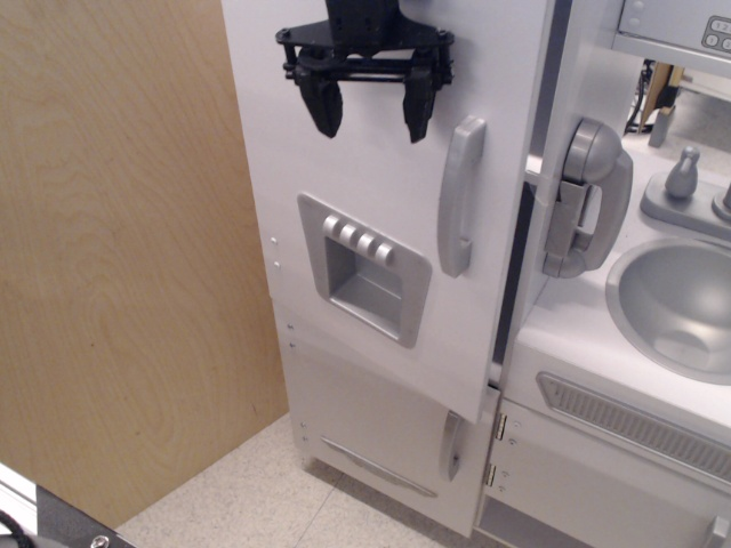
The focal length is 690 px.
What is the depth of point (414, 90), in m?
0.394
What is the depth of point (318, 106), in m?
0.421
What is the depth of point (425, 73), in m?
0.386
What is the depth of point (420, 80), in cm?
38.7
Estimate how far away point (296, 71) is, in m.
0.405
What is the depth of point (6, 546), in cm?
25.2
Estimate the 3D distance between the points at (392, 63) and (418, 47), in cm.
2.7
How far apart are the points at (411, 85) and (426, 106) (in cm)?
1.7
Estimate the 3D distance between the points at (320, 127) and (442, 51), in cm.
9.3
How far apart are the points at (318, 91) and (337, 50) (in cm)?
3.1
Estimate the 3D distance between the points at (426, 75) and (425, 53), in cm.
1.6
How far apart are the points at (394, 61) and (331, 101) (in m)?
0.051
